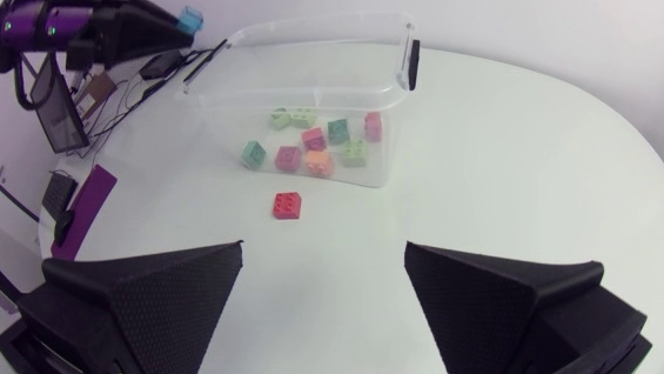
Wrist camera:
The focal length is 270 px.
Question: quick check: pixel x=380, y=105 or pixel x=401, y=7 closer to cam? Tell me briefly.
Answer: Pixel x=380, y=105 is the nearer one.

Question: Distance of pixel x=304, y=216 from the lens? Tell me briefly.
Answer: Roughly 0.357 m.

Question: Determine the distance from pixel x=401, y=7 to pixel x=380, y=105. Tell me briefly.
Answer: It's about 0.441 m.

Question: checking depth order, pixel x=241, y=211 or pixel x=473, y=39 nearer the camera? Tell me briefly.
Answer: pixel x=241, y=211

